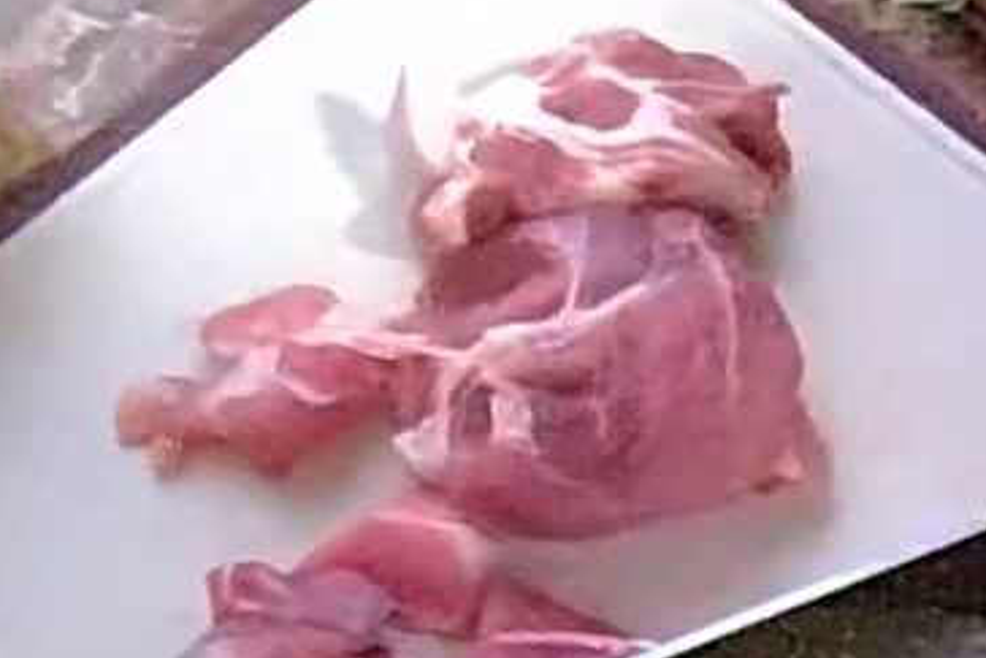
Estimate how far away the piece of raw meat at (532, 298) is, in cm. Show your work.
Endpoints: (115, 423), (815, 423)
Actual size ≈ 18.5 cm
Apparent size = 815 − 115 = 700 px
Focal length ≈ 1610 px
Depth = focal length × actual size / apparent size = 1610 × 18.5 / 700 = 42.5 cm
